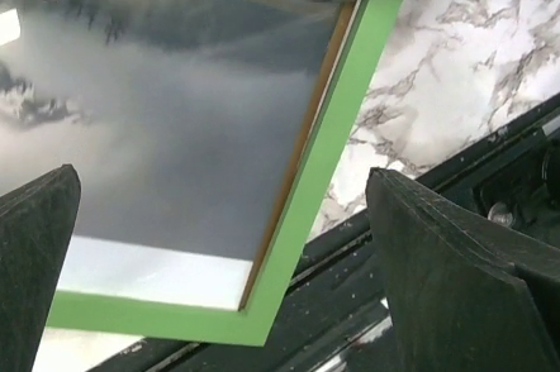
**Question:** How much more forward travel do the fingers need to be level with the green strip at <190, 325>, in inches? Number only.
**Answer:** 0.8

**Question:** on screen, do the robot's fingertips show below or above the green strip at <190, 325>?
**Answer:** above

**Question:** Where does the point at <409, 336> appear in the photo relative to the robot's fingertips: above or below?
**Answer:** below

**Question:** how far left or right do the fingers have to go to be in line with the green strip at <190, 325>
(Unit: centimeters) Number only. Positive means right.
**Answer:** -2.9

